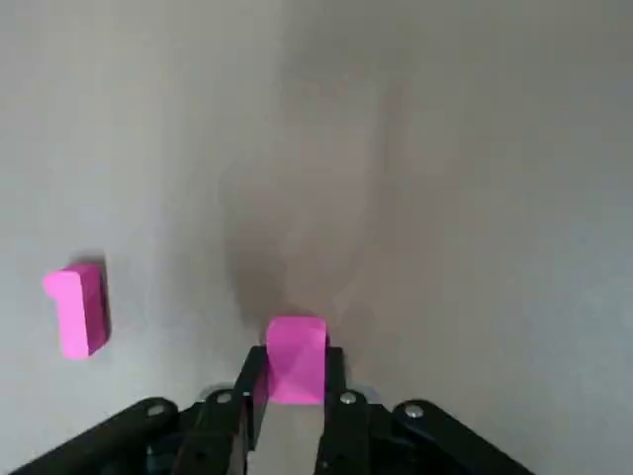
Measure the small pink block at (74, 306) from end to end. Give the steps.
Actual size ≈ 3.8 cm
Edges: (70, 266), (81, 358)
Size in pixels = √((81 − 70)² + (358 − 266)²) = 93 px
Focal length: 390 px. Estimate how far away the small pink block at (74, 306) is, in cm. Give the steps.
Depth = focal length × actual size ÷ size in pixels = 390 × 3.8 ÷ 93 = 15.9 cm
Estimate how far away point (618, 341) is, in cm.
15.5
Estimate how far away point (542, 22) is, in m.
0.13
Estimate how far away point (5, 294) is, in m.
0.16
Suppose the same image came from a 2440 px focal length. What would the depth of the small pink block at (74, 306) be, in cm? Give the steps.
Depth = focal length × actual size ÷ size in pixels = 2440 × 3.8 ÷ 93 = 99.7 cm
